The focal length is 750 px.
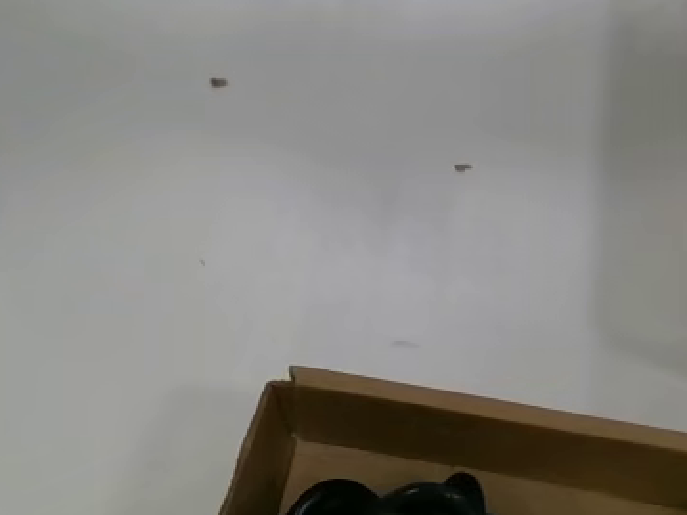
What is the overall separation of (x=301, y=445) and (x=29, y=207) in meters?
0.17

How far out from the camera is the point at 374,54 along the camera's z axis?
0.38 metres

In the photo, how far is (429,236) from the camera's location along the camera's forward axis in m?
0.32

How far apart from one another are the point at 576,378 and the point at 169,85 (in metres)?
0.24

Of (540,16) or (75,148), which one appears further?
(540,16)

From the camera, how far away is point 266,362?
295mm

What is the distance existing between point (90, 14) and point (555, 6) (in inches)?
9.69

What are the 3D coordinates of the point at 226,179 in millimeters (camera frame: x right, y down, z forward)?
(-52, -35, 345)

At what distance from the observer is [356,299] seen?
12.18 inches

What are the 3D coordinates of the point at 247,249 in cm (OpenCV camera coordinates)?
(-4.0, -0.3, 32.4)

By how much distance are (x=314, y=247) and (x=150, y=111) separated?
11.2 cm

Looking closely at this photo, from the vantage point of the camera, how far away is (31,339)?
304 mm

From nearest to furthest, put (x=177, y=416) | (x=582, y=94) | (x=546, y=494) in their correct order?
(x=546, y=494), (x=177, y=416), (x=582, y=94)

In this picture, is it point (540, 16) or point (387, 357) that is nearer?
point (387, 357)

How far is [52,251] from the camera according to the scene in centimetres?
32.6

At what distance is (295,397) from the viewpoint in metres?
0.24

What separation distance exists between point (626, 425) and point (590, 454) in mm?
17

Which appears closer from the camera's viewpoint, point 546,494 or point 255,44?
point 546,494

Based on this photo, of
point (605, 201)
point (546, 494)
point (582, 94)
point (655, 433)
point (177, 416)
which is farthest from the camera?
point (582, 94)

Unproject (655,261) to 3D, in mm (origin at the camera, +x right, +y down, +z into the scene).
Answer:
(134, 2, 315)

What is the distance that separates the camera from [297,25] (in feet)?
1.30

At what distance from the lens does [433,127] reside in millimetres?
357

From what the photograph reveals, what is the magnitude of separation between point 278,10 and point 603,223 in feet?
0.67
